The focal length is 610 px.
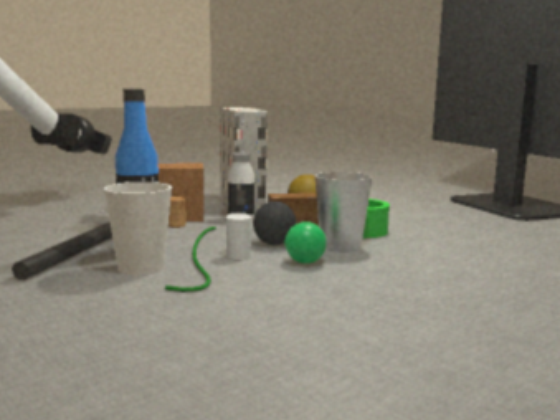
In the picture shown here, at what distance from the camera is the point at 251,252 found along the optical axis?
88.8cm

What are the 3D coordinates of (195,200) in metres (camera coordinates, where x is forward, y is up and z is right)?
(1.065, 0.015, -0.148)

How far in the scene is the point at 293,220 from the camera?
0.908m

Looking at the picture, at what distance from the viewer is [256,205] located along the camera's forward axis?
1132 millimetres

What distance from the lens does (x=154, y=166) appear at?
85.2cm

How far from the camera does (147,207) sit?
75.0 cm

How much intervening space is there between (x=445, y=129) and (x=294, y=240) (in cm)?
75.2

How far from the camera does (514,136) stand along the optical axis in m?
1.191

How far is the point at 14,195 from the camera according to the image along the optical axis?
1.290 meters

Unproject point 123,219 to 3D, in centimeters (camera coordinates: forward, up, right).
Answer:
(75.2, -1.2, -19.5)

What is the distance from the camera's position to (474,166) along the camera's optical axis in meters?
1.876

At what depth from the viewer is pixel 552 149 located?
1.141 meters

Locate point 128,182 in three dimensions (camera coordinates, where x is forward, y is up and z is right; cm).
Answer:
(83.8, 3.7, -21.1)
